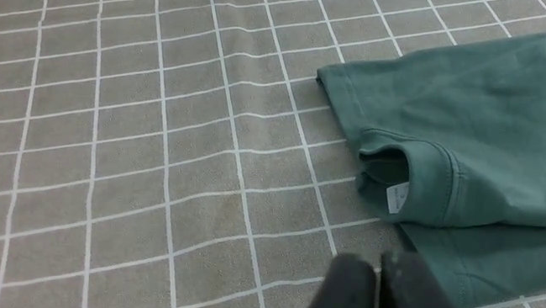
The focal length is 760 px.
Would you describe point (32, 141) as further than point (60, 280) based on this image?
Yes

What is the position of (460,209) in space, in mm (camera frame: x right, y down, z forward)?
(102, 30, 408)

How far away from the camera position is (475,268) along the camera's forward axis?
407 millimetres

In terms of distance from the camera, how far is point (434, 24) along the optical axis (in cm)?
63.0

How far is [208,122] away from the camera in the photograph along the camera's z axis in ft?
1.815

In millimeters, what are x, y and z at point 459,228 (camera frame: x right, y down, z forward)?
(105, 42, 423)

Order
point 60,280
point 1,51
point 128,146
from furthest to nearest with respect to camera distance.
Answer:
point 1,51, point 128,146, point 60,280

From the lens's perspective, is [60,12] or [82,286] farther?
[60,12]

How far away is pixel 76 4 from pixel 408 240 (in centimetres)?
39.8

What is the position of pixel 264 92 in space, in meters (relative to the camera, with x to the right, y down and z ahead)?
(-0.007, -0.047, 0.576)

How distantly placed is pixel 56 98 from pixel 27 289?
0.592 ft

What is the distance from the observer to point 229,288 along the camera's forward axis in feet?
1.441

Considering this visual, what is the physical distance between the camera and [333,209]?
18.83 inches

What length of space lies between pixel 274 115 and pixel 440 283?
0.202 m

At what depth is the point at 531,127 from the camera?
0.469m

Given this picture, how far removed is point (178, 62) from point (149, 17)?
0.080 metres

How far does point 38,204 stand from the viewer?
0.506m

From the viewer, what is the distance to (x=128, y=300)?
0.441m

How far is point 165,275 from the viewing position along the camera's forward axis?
45.2cm

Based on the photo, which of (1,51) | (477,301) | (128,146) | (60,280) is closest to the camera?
(477,301)

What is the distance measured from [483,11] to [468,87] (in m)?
0.170

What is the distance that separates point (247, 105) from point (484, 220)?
0.218m

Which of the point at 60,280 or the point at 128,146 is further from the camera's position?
the point at 128,146
